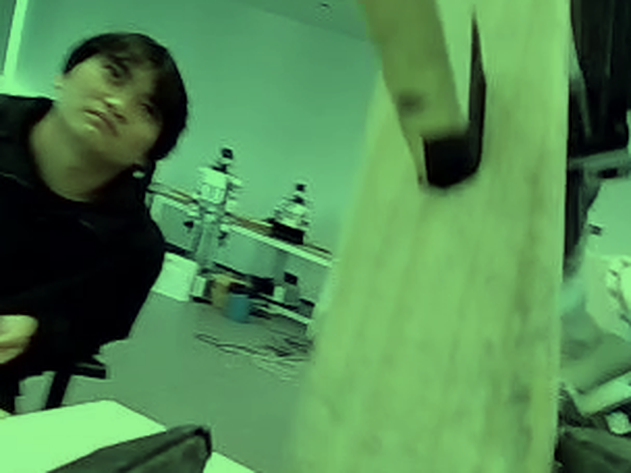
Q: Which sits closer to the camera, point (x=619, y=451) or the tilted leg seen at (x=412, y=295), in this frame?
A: point (x=619, y=451)
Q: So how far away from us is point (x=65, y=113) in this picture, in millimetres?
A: 1078
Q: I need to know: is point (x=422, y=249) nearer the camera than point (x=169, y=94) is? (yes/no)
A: Yes
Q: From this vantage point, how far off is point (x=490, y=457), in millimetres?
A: 82
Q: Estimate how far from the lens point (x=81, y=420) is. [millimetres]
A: 663
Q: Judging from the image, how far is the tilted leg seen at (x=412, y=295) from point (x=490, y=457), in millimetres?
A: 29
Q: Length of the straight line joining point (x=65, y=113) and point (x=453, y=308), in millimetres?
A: 1077
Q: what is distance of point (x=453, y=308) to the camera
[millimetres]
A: 97
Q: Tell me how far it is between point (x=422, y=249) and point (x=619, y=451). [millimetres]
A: 46
